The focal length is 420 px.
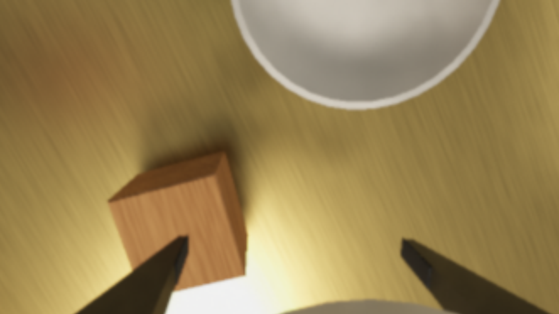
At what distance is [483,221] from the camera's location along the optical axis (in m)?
0.252

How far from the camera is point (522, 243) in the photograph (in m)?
0.256

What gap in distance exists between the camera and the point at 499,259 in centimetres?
25.7

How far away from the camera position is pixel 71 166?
0.758 feet

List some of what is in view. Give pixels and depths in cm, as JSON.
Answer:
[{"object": "cube", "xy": [184, 215], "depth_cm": 18.7}]

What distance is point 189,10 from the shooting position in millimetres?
218

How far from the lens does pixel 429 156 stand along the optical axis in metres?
0.242

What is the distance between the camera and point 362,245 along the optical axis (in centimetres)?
25.1
